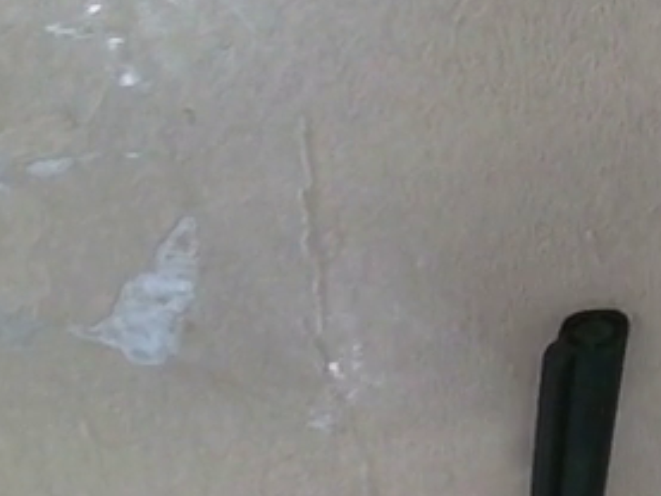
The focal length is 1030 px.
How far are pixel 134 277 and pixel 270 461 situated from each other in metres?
0.040

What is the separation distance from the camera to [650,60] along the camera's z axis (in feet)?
0.493

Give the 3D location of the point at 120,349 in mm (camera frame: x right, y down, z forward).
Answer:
(-35, 18, 189)

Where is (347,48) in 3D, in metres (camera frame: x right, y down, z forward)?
(0.003, -0.029, 0.161)

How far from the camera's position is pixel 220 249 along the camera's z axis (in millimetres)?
178

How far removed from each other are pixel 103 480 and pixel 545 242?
9.5cm

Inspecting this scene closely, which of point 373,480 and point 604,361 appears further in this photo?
point 373,480

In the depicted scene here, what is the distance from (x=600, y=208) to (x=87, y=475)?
10.7 cm

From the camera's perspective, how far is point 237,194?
0.569 ft

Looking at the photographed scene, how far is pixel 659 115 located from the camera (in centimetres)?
15.3

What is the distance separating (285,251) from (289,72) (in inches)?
1.15

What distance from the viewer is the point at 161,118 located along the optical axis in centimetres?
17.1

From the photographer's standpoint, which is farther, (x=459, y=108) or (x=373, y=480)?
(x=373, y=480)

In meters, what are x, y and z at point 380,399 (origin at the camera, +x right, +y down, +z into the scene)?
(0.009, 0.026, 0.182)

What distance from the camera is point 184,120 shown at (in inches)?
6.72

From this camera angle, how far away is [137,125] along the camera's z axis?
0.173 metres

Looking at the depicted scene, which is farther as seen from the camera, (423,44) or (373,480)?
(373,480)

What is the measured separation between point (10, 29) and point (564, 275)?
91 millimetres

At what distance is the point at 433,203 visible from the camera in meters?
0.166

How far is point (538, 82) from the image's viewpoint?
0.155 m
